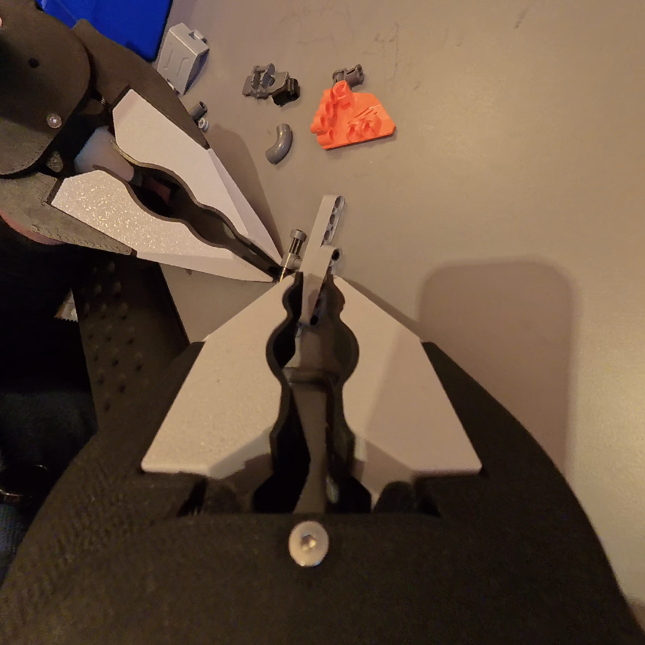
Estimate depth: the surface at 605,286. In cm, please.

10.5

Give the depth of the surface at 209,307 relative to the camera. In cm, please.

21.5

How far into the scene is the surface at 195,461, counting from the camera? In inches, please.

2.5

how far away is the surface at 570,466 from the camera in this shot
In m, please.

0.106

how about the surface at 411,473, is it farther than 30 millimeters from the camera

Yes.

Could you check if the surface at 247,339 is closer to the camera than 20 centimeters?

Yes.

